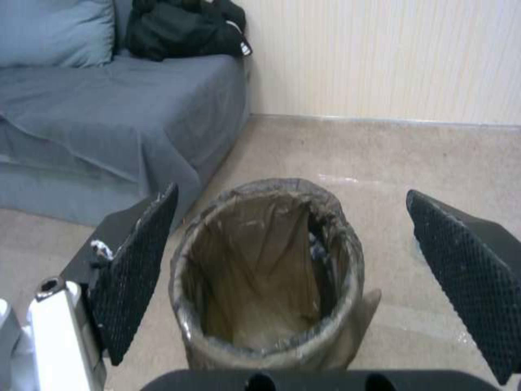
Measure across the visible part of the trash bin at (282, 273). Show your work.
Real span ≈ 24.5 cm
Edges: (171, 273), (363, 273)
Span in pixels = 363 - 171 = 192 px
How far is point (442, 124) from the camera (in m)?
1.110
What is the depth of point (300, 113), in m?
1.280
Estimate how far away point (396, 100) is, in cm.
113.3
